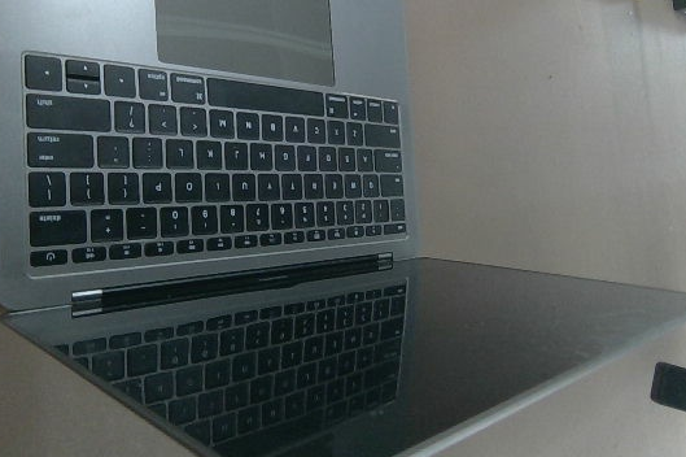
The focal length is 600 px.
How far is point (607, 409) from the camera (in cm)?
69.2
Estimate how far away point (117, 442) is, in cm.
31.0
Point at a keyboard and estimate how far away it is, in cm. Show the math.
Position in the image: (151, 162)
Opposite edges: (211, 77), (218, 252)
Apparent size = sqrt((218 - 211)**2 + (252 - 77)**2) = 175 px
Physical size ~ 10.3 cm
Distance from the camera = focal length * physical size / apparent size = 600 * 10.3 / 175 = 35.3 cm
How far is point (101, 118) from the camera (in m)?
0.309
